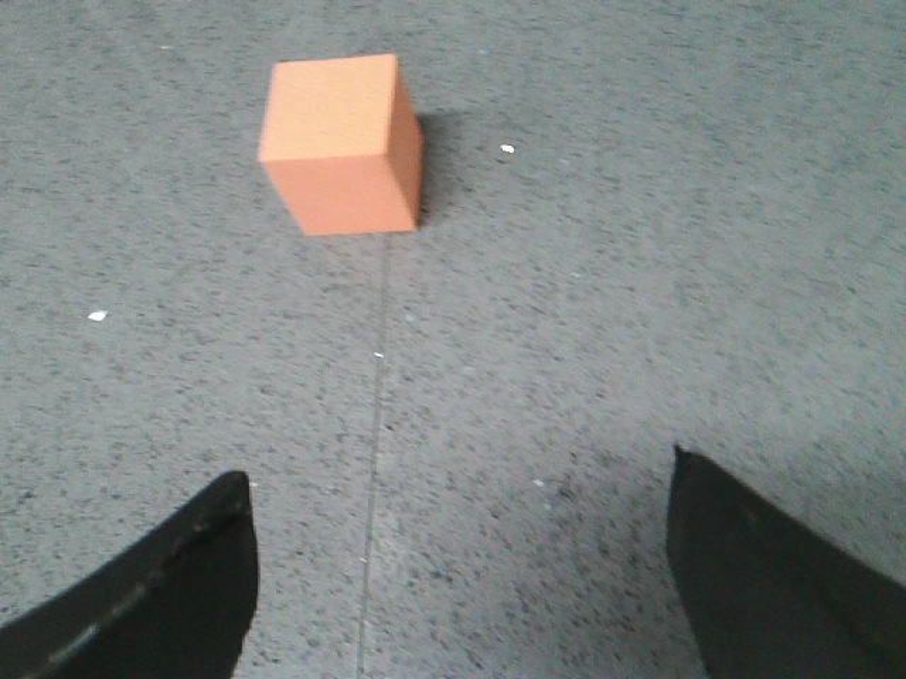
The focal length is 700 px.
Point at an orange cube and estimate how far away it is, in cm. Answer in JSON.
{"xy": [341, 135], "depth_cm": 31.8}
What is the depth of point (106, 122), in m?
0.43
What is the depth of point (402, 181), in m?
0.34
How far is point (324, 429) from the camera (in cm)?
32.2
